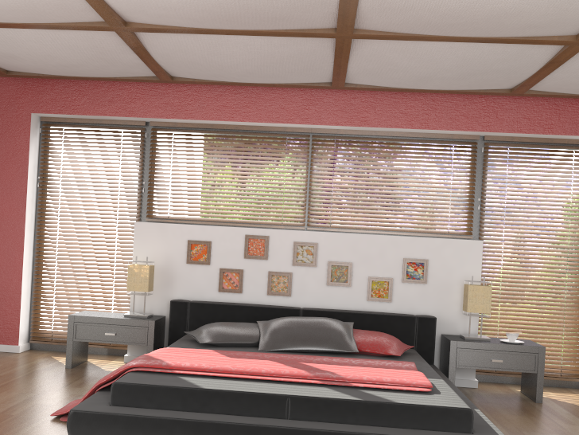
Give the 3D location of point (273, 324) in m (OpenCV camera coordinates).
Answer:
(-0.11, 0.79, 5.16)

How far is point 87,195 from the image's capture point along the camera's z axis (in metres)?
6.32

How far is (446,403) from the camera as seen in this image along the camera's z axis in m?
3.60

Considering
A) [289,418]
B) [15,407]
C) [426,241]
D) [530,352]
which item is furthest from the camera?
[426,241]

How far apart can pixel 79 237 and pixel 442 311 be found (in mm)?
3240

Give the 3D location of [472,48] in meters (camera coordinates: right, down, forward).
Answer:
(1.14, -1.05, 4.49)

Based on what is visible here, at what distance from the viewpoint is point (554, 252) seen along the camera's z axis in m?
6.13

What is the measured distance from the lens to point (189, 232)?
592 centimetres

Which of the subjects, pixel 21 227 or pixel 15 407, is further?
pixel 21 227

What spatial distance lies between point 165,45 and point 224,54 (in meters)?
0.40

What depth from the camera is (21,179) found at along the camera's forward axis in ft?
20.0

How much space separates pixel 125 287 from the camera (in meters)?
6.19

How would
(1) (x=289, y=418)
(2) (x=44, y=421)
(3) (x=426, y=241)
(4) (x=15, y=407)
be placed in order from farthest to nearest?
(3) (x=426, y=241), (4) (x=15, y=407), (2) (x=44, y=421), (1) (x=289, y=418)

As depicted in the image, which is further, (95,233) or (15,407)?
(95,233)

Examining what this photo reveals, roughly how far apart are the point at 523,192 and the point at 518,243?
17.1 inches

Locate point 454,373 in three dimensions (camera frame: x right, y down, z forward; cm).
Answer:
(125, 118, 535)

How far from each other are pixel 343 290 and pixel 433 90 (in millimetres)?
1758

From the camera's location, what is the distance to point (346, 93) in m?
6.02

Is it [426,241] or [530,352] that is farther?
[426,241]

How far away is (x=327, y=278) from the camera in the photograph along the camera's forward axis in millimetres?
5853

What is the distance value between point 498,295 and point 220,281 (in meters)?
2.37

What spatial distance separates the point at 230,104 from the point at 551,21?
9.43 ft

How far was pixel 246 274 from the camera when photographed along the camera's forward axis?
19.3ft
